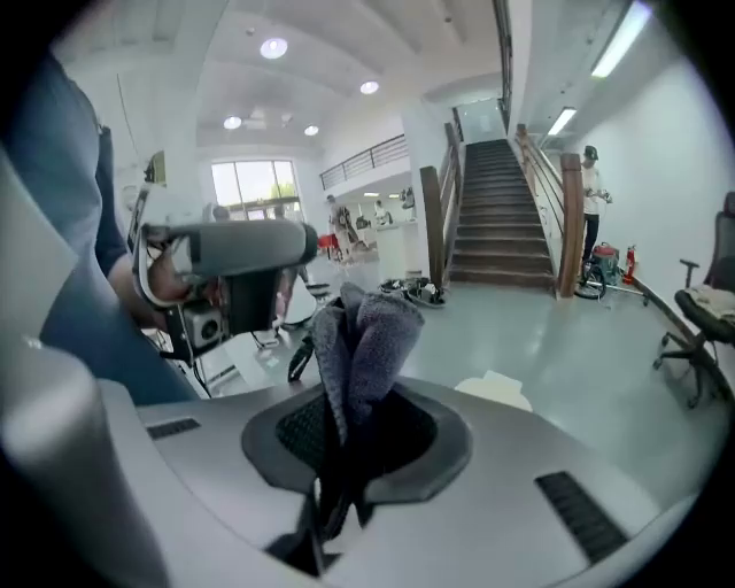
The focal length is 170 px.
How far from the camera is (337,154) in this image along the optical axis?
6.105m

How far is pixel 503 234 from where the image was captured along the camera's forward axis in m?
1.846

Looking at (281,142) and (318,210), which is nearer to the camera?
(281,142)

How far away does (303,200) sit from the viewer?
6776 millimetres

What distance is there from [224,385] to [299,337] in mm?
996

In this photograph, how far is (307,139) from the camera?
5906mm

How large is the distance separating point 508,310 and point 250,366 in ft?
7.416

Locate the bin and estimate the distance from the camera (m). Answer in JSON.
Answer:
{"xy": [495, 392], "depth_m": 0.344}

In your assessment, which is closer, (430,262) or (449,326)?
(449,326)

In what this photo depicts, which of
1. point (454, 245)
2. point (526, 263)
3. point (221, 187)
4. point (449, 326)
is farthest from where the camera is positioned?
point (221, 187)

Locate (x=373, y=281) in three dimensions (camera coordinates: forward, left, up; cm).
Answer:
(260.1, -10.8, 12.5)

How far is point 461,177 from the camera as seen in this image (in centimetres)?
284.1

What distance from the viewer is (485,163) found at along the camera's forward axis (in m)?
2.777

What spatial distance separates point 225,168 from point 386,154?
224.24 inches

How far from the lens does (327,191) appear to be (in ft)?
24.063

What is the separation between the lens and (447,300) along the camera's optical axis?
156.7 centimetres

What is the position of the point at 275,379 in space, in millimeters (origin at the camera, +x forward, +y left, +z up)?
(1038, 630, -616)

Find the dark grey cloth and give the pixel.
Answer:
(358, 340)

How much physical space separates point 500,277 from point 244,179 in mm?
7812
